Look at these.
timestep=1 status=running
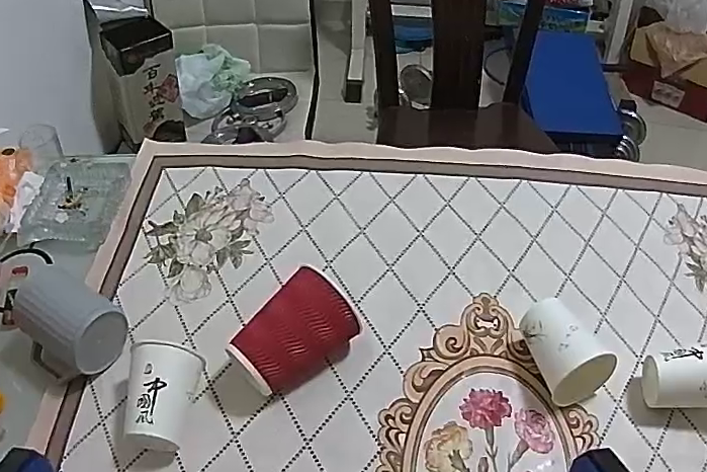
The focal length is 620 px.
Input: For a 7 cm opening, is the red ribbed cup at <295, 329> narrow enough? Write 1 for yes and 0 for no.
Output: 0
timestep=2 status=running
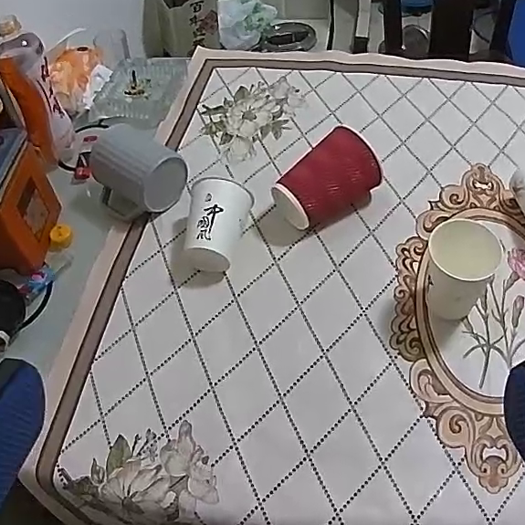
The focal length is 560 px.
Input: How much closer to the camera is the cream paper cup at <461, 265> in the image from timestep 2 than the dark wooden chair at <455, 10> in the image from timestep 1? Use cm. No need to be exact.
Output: 75 cm
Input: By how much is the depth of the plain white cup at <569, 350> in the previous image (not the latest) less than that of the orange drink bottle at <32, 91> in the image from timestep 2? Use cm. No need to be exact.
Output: 16 cm
